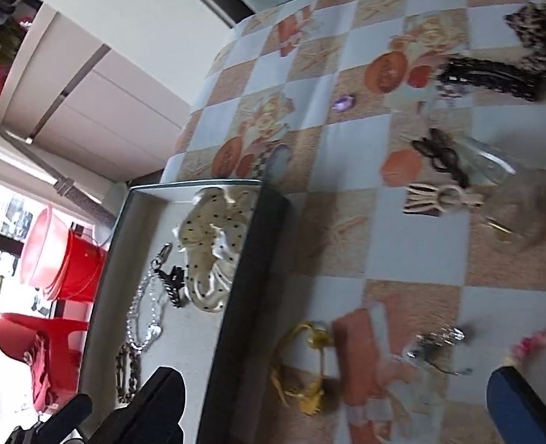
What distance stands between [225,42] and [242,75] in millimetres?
131

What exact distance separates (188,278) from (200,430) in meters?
0.12

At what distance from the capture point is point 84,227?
172.9 cm

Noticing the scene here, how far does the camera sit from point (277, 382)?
22.3 cm

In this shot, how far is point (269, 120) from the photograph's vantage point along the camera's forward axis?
0.35m

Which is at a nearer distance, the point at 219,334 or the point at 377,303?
the point at 377,303

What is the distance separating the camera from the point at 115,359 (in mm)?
353

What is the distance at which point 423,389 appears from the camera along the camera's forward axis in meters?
0.17

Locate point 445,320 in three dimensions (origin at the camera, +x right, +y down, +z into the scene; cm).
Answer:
(9.6, 5.5, 18.0)

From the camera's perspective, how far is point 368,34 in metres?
0.32

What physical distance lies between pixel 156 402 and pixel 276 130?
28.6 cm

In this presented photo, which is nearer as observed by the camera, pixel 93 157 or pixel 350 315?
pixel 350 315

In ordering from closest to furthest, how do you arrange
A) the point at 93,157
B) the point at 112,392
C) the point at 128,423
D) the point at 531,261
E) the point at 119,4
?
the point at 128,423 → the point at 531,261 → the point at 112,392 → the point at 119,4 → the point at 93,157

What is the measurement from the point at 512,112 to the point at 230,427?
0.31 meters

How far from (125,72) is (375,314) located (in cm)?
97.1

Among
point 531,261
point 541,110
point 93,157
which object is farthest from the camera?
point 93,157

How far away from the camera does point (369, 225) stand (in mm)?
236

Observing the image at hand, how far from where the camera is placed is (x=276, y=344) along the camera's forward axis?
244 millimetres

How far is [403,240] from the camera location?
21.6 centimetres

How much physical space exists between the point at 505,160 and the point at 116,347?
403 millimetres

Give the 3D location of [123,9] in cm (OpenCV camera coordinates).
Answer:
(-28.4, -38.5, 52.8)

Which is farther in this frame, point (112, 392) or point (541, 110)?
point (112, 392)

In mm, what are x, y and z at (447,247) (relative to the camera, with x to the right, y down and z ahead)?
(103, 13, 196)
